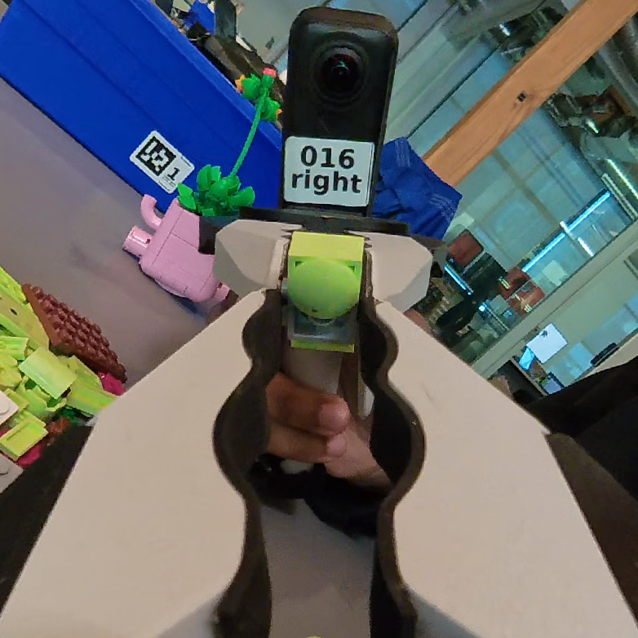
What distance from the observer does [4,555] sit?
74mm

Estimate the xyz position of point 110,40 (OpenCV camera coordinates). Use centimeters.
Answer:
(-14.4, -19.1, 47.4)

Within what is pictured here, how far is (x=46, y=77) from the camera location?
1.578ft

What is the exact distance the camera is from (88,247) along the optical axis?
37.0cm

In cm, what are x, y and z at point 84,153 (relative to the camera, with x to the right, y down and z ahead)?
(-17.3, -12.0, 50.0)

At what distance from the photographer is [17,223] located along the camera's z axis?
32.6 centimetres

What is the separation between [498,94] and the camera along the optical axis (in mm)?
2899

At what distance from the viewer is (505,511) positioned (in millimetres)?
80

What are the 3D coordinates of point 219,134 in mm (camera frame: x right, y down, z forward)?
(-75, -138, 511)

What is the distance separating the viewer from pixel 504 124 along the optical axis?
9.637 ft

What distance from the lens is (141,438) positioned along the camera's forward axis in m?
0.092

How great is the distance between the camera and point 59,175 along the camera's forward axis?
1.385ft
